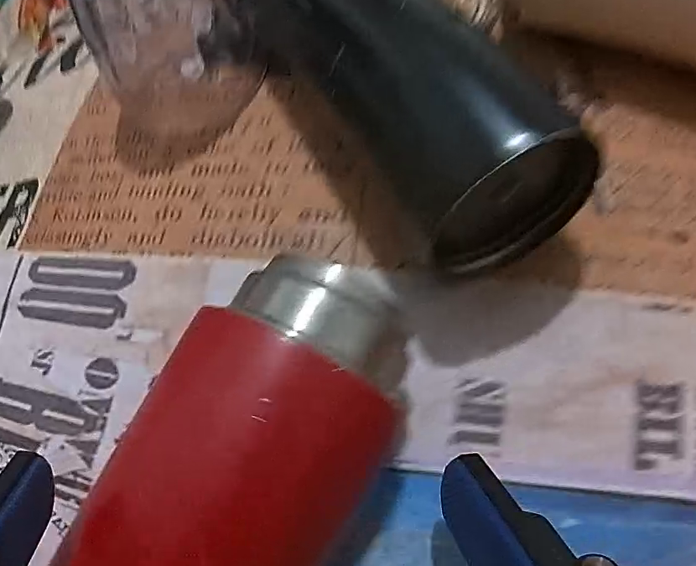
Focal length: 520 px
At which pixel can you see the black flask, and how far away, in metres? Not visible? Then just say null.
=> (393, 79), 0.13 meters
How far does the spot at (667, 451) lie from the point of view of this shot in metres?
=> 0.13 meters.
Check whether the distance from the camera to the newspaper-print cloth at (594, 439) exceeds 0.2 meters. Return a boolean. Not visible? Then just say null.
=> False.
